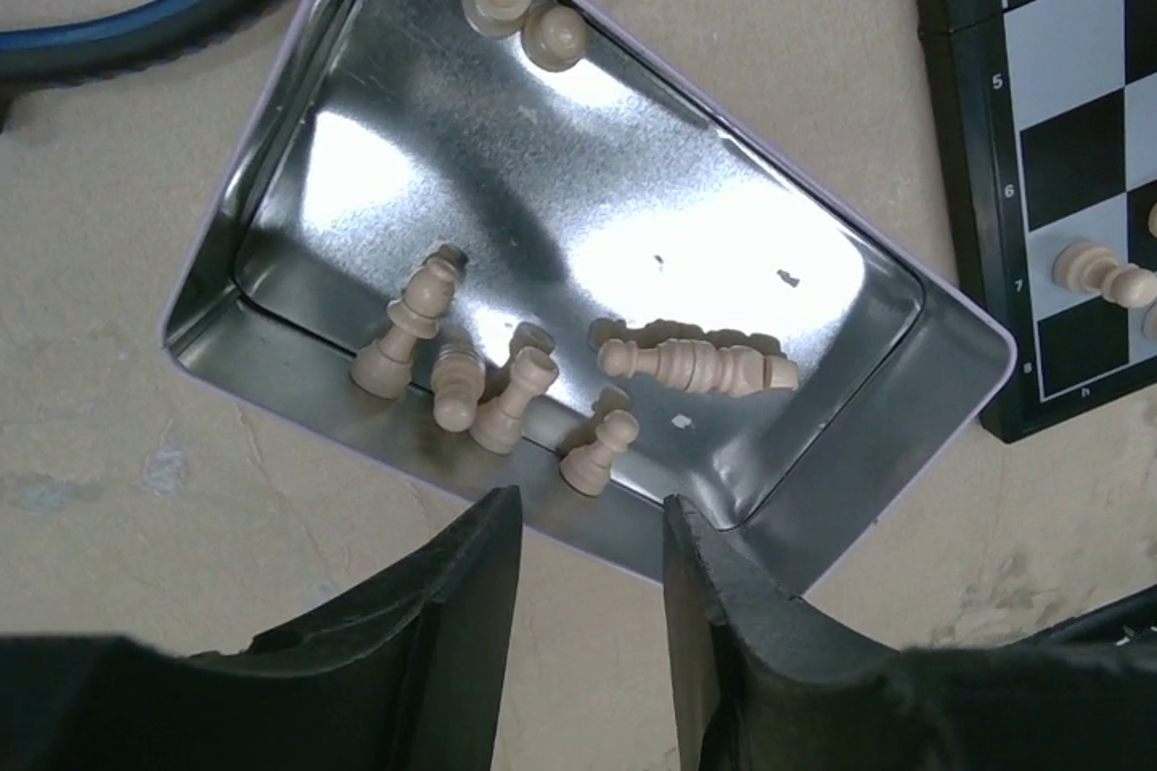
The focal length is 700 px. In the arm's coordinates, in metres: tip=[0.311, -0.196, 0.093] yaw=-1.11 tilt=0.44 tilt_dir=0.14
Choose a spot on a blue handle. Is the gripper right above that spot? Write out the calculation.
Blue handle: pixel (65, 48)
Where the gripper would land: (564, 363)
Gap right in the image ≈ -0.107 m
Gap up in the image ≈ 0.088 m
Image right, in the arm's axes = (cos(yaw), sin(yaw)) = (cos(-1.11), sin(-1.11)) = (0.445, -0.896)
Image up, in the arm's axes = (-sin(yaw), cos(yaw)) = (0.896, 0.445)
Move = gap right * image right + gap up * image up = -0.107 * (0.445, -0.896) + 0.088 * (0.896, 0.445) = (0.031, 0.135) m
Goal = tip + move = (0.311, -0.196) + (0.031, 0.135) = (0.342, -0.061) m
Length of the move = sqrt(0.031^2 + 0.135^2) = 0.139 m
Lined up (within 0.02 m)? 0.139 >= 0.02, so no
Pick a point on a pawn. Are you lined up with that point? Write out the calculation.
Pawn: pixel (598, 455)
Where the gripper would land: (564, 363)
Gap right in the image ≈ 0.010 m
Gap up in the image ≈ -0.027 m
Image right, in the arm's axes = (cos(yaw), sin(yaw)) = (cos(-1.11), sin(-1.11)) = (0.445, -0.896)
Image up, in the arm's axes = (-sin(yaw), cos(yaw)) = (0.896, 0.445)
Move = gap right * image right + gap up * image up = 0.010 * (0.445, -0.896) + (-0.027) * (0.896, 0.445) = (-0.020, -0.021) m
Goal = tip + move = (0.311, -0.196) + (-0.020, -0.021) = (0.291, -0.217) m
Length of the move = sqrt((-0.020)^2 + (-0.021)^2) = 0.029 m
Lined up (within 0.02 m)? 0.029 >= 0.02, so no
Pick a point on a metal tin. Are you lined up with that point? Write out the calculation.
Metal tin: pixel (900, 344)
Where the gripper would land: (564, 363)
Gap right in the image ≈ 0.113 m
Gap up in the image ≈ 0.003 m
Image right, in the arm's axes = (cos(yaw), sin(yaw)) = (cos(-1.11), sin(-1.11)) = (0.445, -0.896)
Image up, in the arm's axes = (-sin(yaw), cos(yaw)) = (0.896, 0.445)
Move = gap right * image right + gap up * image up = 0.113 * (0.445, -0.896) + 0.003 * (0.896, 0.445) = (0.053, -0.100) m
Goal = tip + move = (0.311, -0.196) + (0.053, -0.100) = (0.364, -0.296) m
Length of the move = sqrt(0.053^2 + (-0.100)^2) = 0.113 m
Lined up (within 0.02 m)? 0.113 >= 0.02, so no
